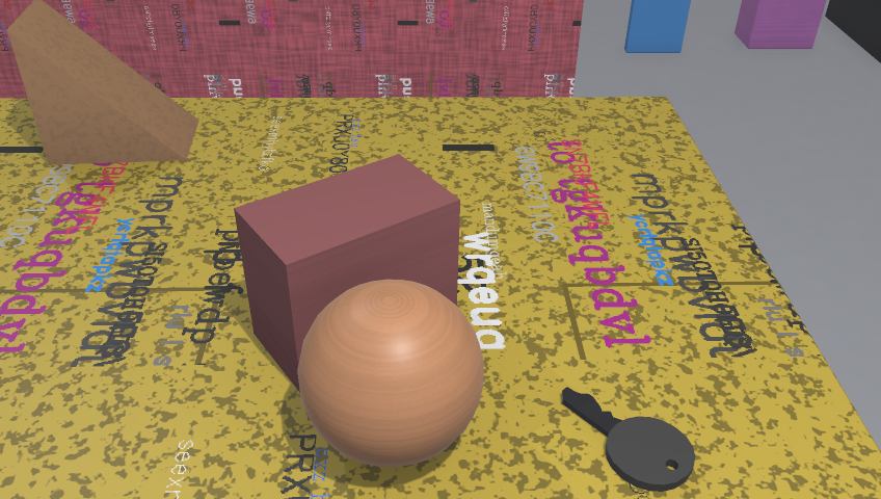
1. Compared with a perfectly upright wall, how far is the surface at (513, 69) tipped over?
0°
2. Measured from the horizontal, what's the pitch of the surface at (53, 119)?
90°
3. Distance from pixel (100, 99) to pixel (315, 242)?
19.1cm
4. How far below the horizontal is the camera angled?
36°
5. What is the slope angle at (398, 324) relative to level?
22°
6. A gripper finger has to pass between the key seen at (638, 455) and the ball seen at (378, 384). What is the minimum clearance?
3.6cm
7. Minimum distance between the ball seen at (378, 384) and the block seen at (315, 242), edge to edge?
0.4cm
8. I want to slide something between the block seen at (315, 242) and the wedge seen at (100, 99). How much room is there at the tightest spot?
13.9cm
